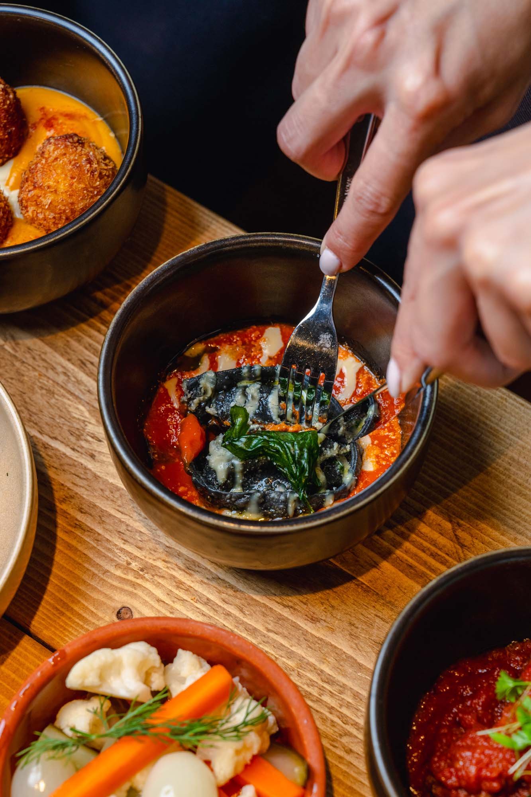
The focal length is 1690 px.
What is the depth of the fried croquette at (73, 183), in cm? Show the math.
Endpoints: (92, 142), (33, 226)
Real size ≈ 4.5 cm
Size in the image = √((92 − 33)² + (226 − 142)²) = 103 px
Depth = focal length × real size ÷ size in the image = 1690 × 4.5 ÷ 103 = 73.8 cm
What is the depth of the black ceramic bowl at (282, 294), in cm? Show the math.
Endpoints: (97, 400), (436, 400)
Real size ≈ 13.7 cm
Size in the image = 436 − 97 = 339 px
Depth = focal length × real size ÷ size in the image = 1690 × 13.7 ÷ 339 = 68.3 cm
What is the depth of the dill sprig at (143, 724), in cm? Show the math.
Endpoints: (37, 735), (270, 713)
Real size ≈ 8.4 cm
Size in the image = √((270 − 37)² + (735 − 713)²) = 234 px
Depth = focal length × real size ÷ size in the image = 1690 × 8.4 ÷ 234 = 60.7 cm
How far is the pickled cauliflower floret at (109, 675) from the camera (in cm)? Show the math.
Endpoints: (69, 672), (165, 684)
Real size ≈ 3.6 cm
Size in the image = √((165 − 69)² + (684 − 672)²) = 97 px
Depth = focal length × real size ÷ size in the image = 1690 × 3.6 ÷ 97 = 62.7 cm
